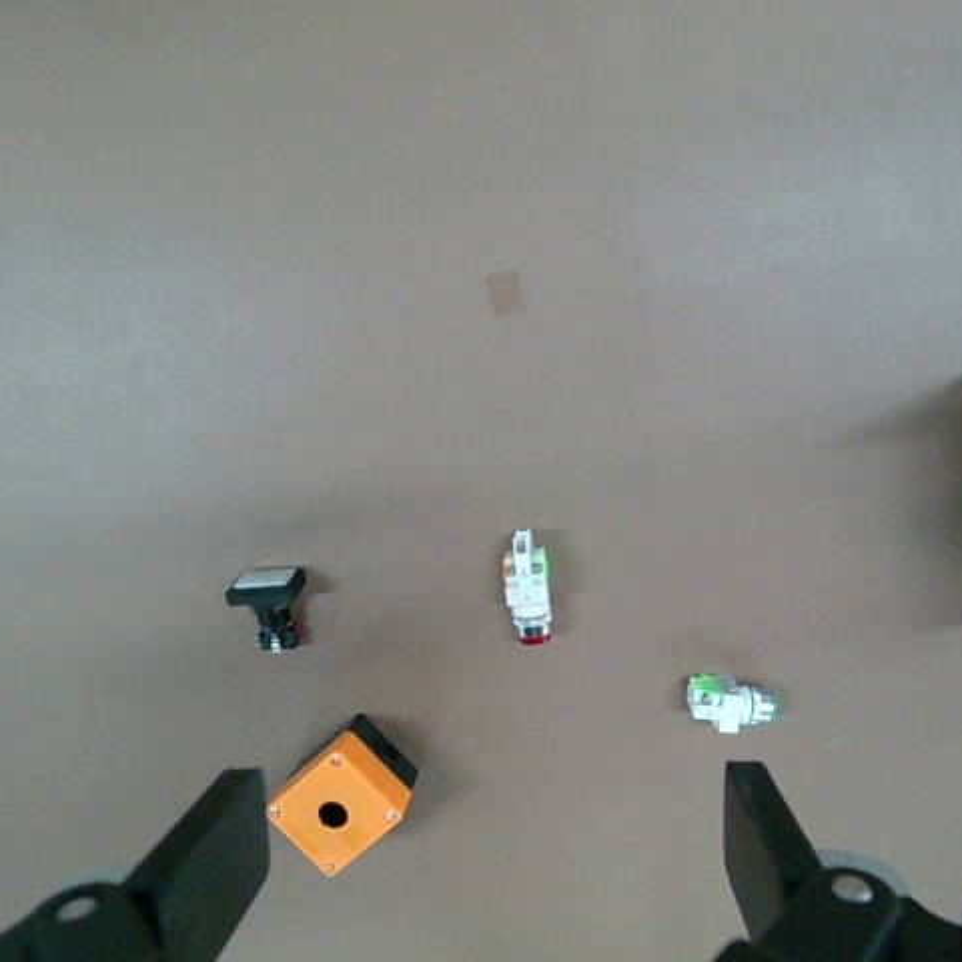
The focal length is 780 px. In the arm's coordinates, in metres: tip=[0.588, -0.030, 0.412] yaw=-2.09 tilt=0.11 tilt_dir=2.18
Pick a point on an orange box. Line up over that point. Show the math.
Orange box: at (349, 792)
Going straight down, the gripper lands at: (561, 471)
Error right in the image ≈ -0.153 m
Error up in the image ≈ -0.221 m
Image right, in the arm's axes = (cos(yaw), sin(yaw)) = (cos(-2.09), sin(-2.09)) = (-0.496, -0.868)
Image up, in the arm's axes = (-sin(yaw), cos(yaw)) = (0.868, -0.496)
Move = error right * image right + error up * image up = -0.153 * (-0.496, -0.868) + (-0.221) * (0.868, -0.496) = (-0.116, 0.242) m
Target = tip + move = (0.588, -0.030) + (-0.116, 0.242) = (0.472, 0.212) m
Length of the move = sqrt((-0.116)^2 + 0.242^2) = 0.268 m
Lined up already (within 0.02 m)? 0.268 >= 0.02, so no
